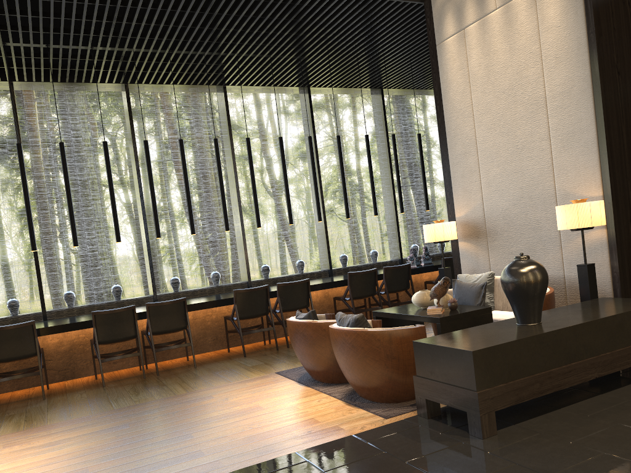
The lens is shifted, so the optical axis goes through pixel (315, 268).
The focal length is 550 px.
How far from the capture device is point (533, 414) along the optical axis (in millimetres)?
3462

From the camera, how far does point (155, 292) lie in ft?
26.7

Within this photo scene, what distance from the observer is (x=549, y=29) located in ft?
16.4

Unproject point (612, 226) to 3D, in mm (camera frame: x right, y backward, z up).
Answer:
(2555, -4688, 365)

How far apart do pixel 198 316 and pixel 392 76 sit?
17.2 ft

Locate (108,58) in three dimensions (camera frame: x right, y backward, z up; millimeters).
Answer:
(-2731, -7185, 2775)

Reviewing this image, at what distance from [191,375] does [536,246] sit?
12.7ft

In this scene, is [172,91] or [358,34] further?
[172,91]

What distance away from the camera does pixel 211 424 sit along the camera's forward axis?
4110 millimetres

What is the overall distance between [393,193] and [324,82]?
7.65 ft

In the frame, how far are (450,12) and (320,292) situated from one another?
158 inches

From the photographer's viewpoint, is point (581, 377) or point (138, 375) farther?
point (138, 375)

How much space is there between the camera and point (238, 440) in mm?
3679

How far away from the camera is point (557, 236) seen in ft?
17.1

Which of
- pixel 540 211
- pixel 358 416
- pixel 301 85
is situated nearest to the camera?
pixel 358 416

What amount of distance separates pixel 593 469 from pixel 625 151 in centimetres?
322

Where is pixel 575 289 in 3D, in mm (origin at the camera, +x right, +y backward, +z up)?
(2443, -5119, -197)

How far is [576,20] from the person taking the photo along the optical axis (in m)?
4.76

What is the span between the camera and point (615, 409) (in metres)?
3.36

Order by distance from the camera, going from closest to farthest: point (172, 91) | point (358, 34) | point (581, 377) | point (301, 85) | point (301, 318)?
point (581, 377)
point (301, 318)
point (358, 34)
point (172, 91)
point (301, 85)

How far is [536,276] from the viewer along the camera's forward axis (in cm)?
362

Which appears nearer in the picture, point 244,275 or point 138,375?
point 138,375

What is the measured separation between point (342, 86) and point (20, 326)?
648 centimetres
